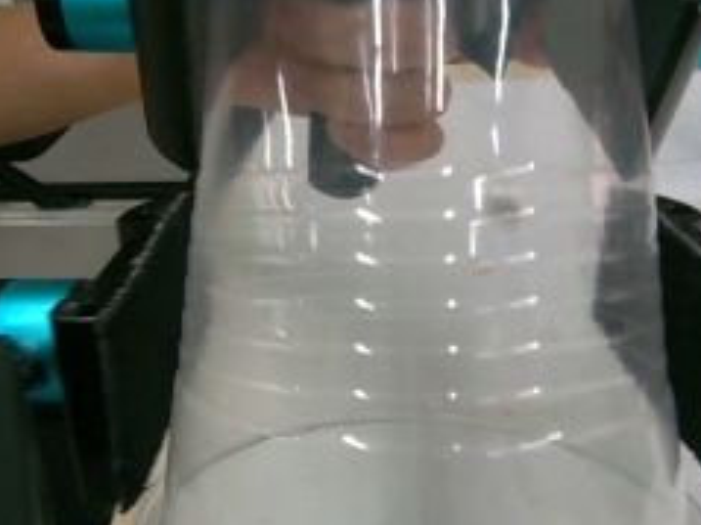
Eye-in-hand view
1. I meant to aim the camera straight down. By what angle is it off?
52°
